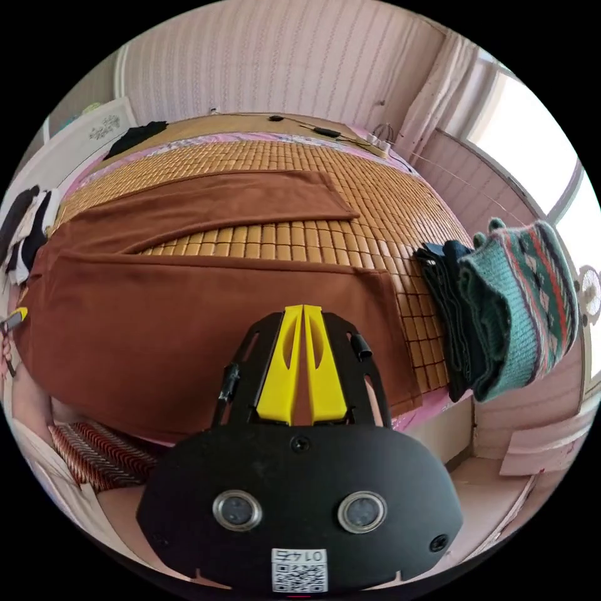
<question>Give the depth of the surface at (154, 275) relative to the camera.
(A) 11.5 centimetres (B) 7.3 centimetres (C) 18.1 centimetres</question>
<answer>(C) 18.1 centimetres</answer>
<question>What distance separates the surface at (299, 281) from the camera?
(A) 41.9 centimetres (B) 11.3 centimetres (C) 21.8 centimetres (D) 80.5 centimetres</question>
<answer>(C) 21.8 centimetres</answer>
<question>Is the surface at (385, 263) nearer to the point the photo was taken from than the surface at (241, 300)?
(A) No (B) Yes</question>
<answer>(A) No</answer>
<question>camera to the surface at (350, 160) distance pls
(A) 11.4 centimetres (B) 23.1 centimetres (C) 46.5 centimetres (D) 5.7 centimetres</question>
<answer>(C) 46.5 centimetres</answer>
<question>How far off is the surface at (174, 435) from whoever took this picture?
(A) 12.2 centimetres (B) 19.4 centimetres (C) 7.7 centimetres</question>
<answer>(A) 12.2 centimetres</answer>
